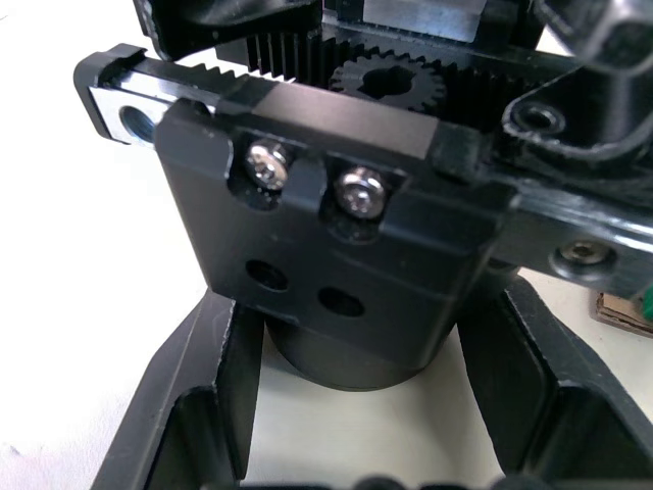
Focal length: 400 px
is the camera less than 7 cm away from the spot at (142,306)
Nope
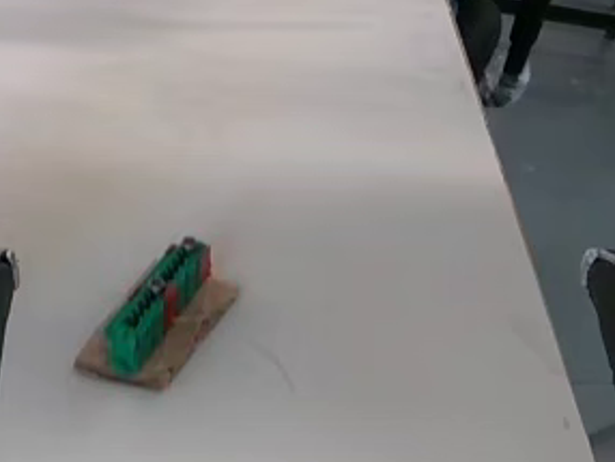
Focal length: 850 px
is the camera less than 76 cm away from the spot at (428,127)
Yep
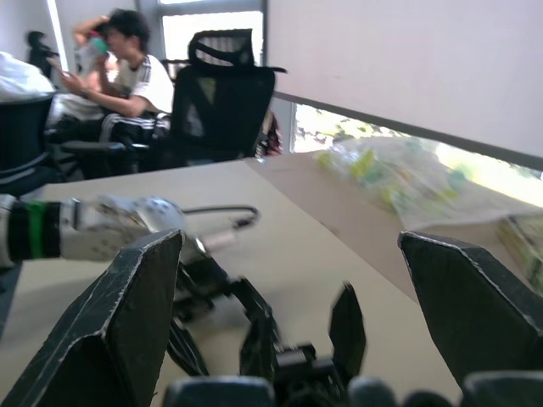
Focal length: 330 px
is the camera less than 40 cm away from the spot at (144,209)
Yep
